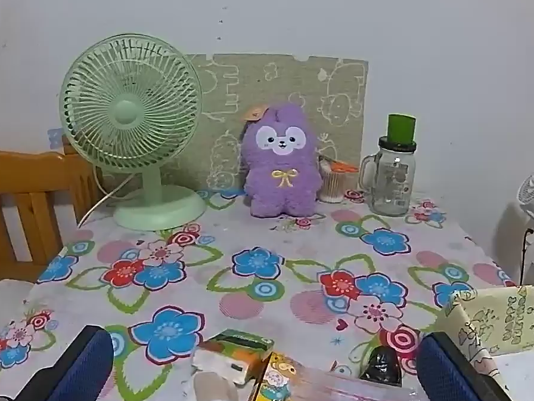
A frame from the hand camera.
<question>Can you estimate how wide the purple plush actually is (cm)? A rough figure will do. Write numbers in words.</question>
<answer>thirteen centimetres</answer>
<question>Need the closer of the purple plush and the green desk fan to the camera.</question>
<answer>the green desk fan</answer>
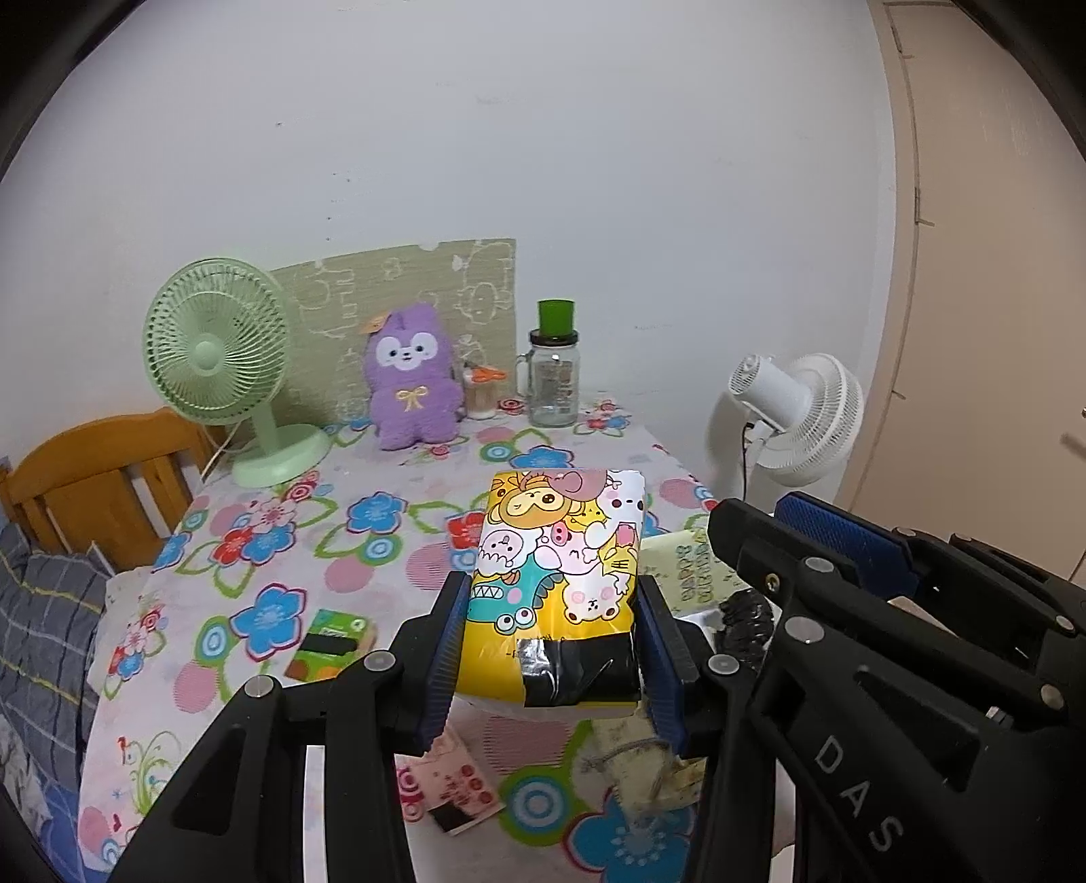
<question>Can you estimate how wide the yellow cartoon tissue pack located at (548, 639) actually is (cm)? A rough figure will do. Write numbers in words.</question>
<answer>four centimetres</answer>
<question>Need the closer of the purple plush and the green desk fan to the camera.</question>
<answer>the green desk fan</answer>
